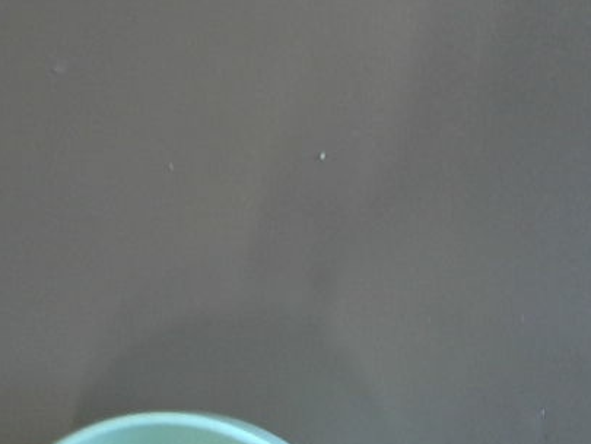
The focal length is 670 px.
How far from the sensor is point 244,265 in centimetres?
26.3

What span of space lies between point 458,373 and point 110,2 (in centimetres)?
20.2

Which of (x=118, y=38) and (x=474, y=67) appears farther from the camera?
(x=118, y=38)

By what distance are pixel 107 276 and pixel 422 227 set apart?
0.126 meters

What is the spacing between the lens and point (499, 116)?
24.2 cm

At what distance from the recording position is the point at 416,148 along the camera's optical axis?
24.9 cm

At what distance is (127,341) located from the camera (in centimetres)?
27.2

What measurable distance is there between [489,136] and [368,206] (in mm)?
52

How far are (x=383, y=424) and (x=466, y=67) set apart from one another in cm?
13.5

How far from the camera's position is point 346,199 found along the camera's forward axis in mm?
254

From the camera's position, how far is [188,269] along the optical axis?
268 mm

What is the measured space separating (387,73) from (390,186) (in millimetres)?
43

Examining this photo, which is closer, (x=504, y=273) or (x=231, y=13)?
(x=504, y=273)

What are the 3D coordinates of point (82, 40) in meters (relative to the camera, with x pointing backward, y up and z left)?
(-0.284, 0.075, 0.088)

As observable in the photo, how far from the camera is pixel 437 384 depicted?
243mm

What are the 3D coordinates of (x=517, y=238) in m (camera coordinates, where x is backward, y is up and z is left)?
(-0.239, -0.006, -0.080)

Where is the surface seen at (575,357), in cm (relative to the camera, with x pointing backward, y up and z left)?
(-23.2, -4.8, -9.9)

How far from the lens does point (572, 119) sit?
0.236 metres

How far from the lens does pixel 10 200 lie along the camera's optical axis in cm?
28.7

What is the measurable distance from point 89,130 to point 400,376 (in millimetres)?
157

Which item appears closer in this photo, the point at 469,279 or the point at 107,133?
the point at 469,279
